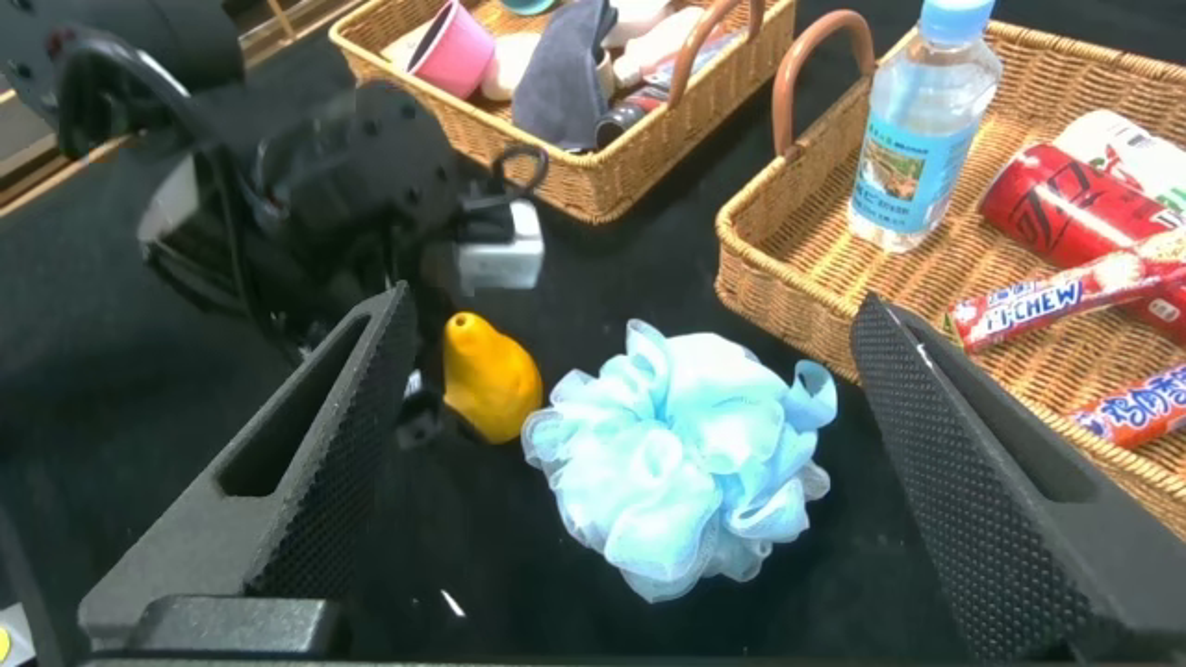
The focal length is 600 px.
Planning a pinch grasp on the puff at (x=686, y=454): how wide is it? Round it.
~0.12 meters
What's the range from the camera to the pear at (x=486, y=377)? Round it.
~0.37 meters
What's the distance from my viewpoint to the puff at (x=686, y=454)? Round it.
~0.28 meters
